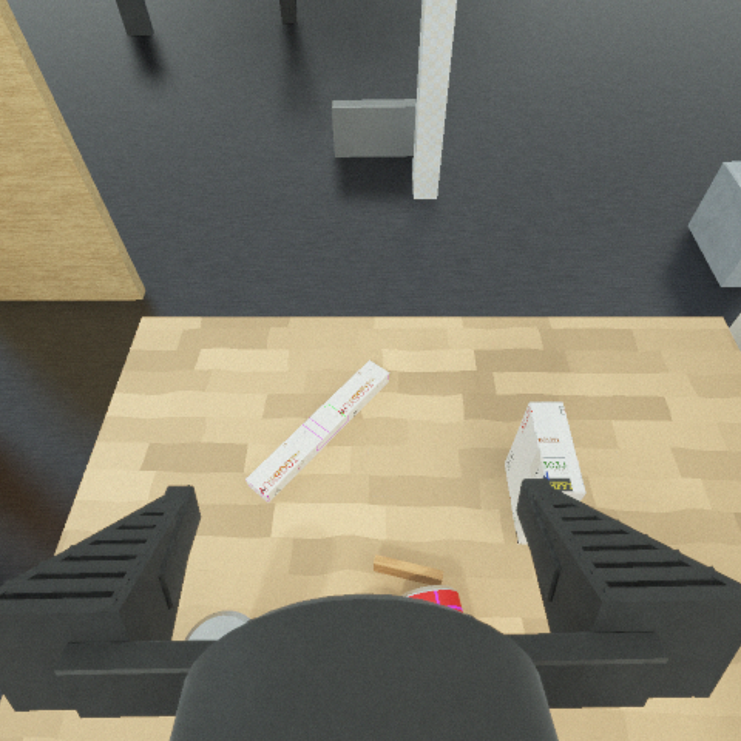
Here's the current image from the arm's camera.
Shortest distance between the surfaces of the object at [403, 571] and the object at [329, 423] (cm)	11.8
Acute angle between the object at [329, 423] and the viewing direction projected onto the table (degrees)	41
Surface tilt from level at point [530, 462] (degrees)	90
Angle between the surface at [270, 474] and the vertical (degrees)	90
